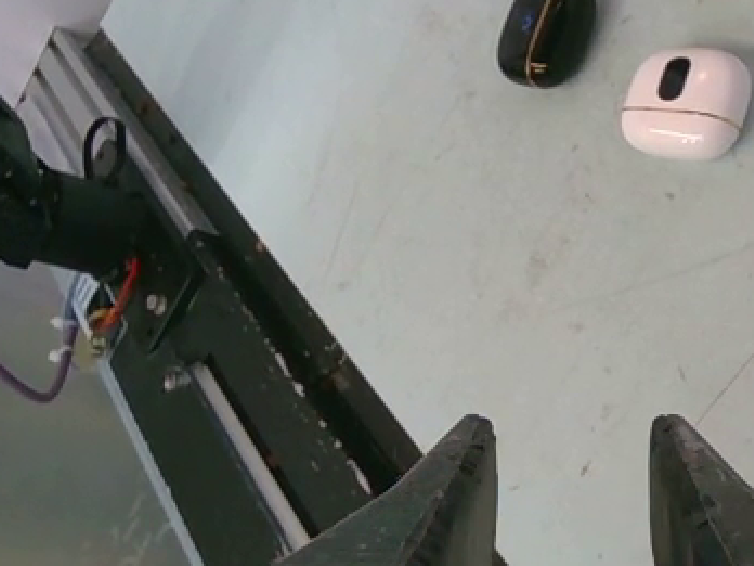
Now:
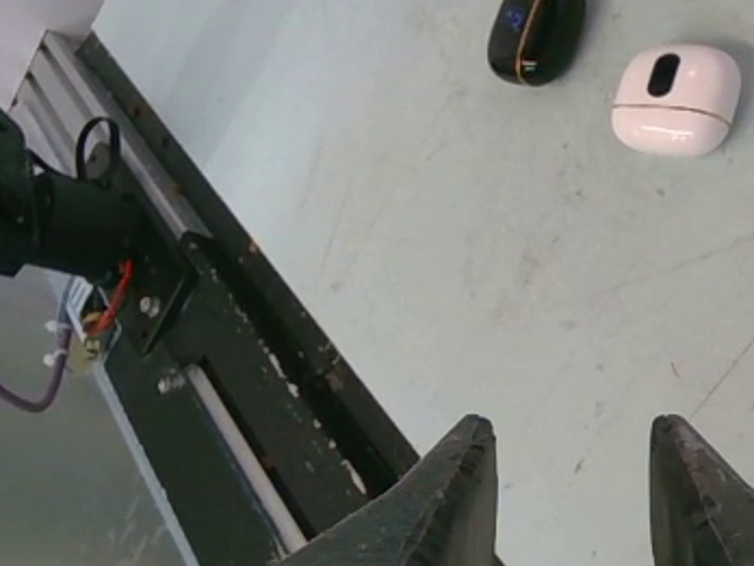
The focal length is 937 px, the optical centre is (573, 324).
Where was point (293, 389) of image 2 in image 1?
[299, 388]
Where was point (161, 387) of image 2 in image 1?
[166, 384]
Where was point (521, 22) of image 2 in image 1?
[531, 24]
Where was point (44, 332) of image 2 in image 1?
[50, 328]
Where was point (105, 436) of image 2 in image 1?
[109, 433]
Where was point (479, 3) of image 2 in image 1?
[490, 4]
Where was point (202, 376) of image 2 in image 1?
[207, 374]
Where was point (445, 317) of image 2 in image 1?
[452, 318]
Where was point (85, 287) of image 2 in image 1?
[91, 284]
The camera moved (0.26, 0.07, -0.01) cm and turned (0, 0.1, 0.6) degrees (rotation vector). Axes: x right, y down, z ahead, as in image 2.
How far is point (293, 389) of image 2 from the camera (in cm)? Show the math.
In image 1: (299, 388)
Lens distortion: small
Corrected for the turn = (299, 388) rotated by (0, -0.1, -0.6) degrees = (298, 391)
Parallax in x = 298 - 293 = 5 px, too small to triangulate
Estimated depth: about 51.1 cm
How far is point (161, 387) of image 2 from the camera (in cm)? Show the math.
In image 1: (166, 384)
Lens distortion: small
Corrected for the turn = (166, 384) rotated by (0, -0.1, -0.6) degrees = (165, 388)
Parallax in x = 165 - 161 = 4 px, too small to triangulate
Estimated depth: about 58.8 cm
